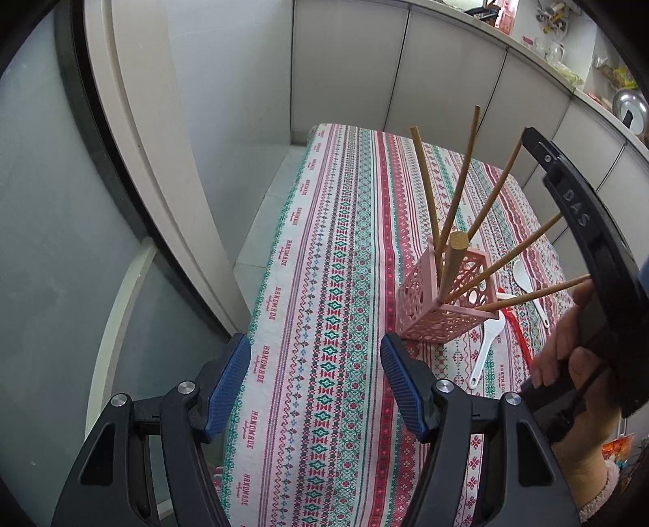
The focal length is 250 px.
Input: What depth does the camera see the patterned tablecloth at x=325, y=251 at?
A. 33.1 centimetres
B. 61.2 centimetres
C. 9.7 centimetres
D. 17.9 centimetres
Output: A
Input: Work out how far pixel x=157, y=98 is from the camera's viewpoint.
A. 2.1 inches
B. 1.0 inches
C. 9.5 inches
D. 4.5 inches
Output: D
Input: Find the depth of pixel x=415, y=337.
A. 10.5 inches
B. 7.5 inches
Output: A
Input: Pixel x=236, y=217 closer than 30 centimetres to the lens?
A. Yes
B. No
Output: B
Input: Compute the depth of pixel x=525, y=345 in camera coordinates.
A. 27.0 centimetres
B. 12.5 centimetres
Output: A
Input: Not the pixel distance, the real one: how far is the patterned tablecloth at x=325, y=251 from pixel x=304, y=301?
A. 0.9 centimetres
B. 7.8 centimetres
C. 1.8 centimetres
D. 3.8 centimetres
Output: B
